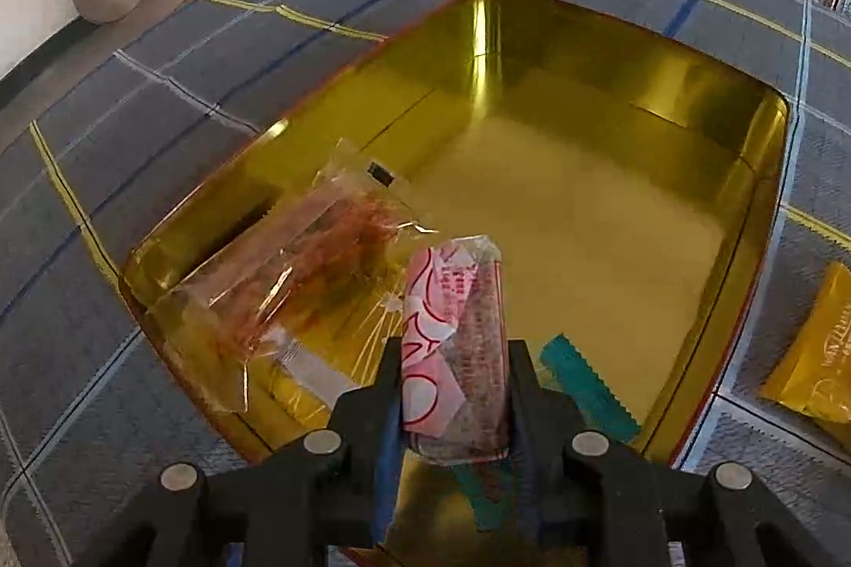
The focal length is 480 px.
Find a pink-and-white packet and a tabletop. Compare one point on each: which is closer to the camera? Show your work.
Pink-and-white packet: at (456, 333), depth ≈ 10.2 cm
Tabletop: at (850, 92), depth ≈ 25.5 cm
Depths: 10.2 < 25.5
Answer: pink-and-white packet
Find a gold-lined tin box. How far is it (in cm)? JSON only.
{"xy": [618, 123], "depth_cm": 23.4}
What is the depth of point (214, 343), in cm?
13.5
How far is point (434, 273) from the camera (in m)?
0.11
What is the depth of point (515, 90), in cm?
25.4
